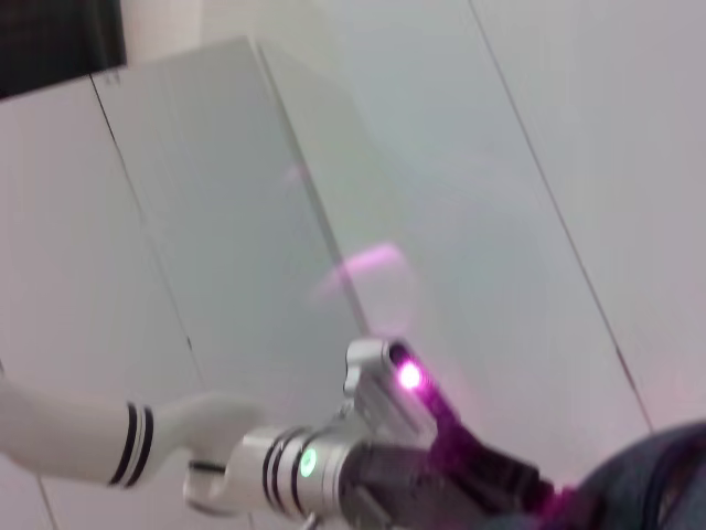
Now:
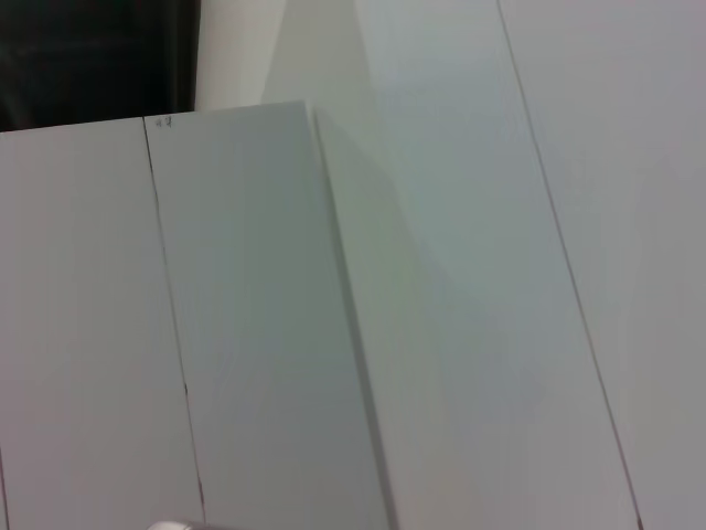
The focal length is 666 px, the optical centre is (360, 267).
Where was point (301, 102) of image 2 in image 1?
[244, 36]
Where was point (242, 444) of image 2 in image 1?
[250, 371]
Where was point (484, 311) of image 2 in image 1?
[455, 196]
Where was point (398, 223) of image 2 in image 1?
[361, 135]
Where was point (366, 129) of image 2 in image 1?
[315, 51]
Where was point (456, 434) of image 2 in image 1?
[446, 315]
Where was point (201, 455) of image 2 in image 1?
[214, 388]
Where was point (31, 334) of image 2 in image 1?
[28, 305]
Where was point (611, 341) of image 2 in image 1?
[569, 190]
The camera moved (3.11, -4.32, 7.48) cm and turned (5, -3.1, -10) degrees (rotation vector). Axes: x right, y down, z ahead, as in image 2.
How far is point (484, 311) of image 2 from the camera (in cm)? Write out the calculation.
Match in image 1: (455, 196)
Lens distortion: small
Corrected for the turn = (455, 196) rotated by (-5, 3.1, 10) degrees = (497, 274)
Disparity in y = 274 - 311 = -37 px
Pixels from centre = 274 - 267 = 7 px
Depth = (focal length × move down - pixels from centre × move ahead) / disparity = (666 × (-4.32) - 7 × 7.48) / (-37) = (-2877.12 - 52.36) / (-37) = -2929.48 / (-37) = 79.2 cm
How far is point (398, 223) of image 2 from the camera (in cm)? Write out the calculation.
Match in image 1: (361, 135)
Lens distortion: small
Corrected for the turn = (361, 135) rotated by (-5, 3.1, 10) degrees = (414, 199)
Disparity in y = 199 - 223 = -24 px
Pixels from centre = 199 - 267 = -68 px
Depth = (focal length × move down - pixels from centre × move ahead) / disparity = (666 × (-4.32) - (-68) × 7.48) / (-24) = (-2877.12 - (-508.64)) / (-24) = -2368.48 / (-24) = 98.7 cm
